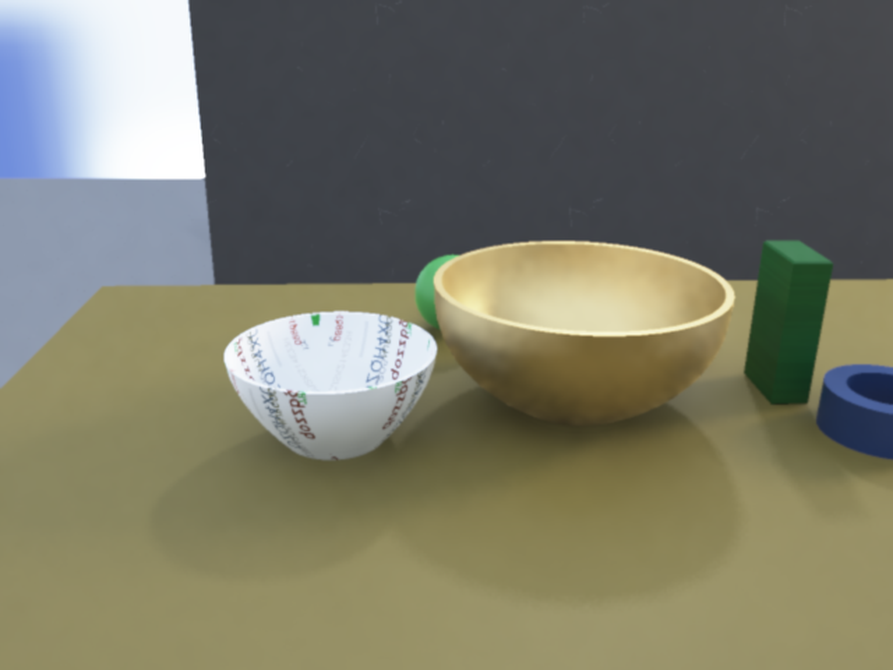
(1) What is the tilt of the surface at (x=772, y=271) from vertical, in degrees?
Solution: 0
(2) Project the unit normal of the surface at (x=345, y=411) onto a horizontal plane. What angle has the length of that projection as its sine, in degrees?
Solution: 72
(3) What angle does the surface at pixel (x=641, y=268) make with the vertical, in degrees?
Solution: 5
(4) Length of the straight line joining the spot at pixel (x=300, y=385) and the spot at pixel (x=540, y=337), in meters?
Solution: 0.111
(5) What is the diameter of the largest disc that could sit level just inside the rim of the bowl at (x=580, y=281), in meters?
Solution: 0.116
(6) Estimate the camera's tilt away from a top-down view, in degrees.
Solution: 68
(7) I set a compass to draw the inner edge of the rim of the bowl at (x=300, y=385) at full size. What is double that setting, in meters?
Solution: 0.078
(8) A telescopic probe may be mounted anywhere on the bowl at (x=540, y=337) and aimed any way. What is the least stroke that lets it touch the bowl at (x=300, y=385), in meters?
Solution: 0.006
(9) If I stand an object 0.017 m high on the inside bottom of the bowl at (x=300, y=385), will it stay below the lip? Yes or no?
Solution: yes
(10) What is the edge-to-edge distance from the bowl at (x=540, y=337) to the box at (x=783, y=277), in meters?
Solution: 0.024
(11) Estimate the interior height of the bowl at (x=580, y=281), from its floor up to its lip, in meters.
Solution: 0.048
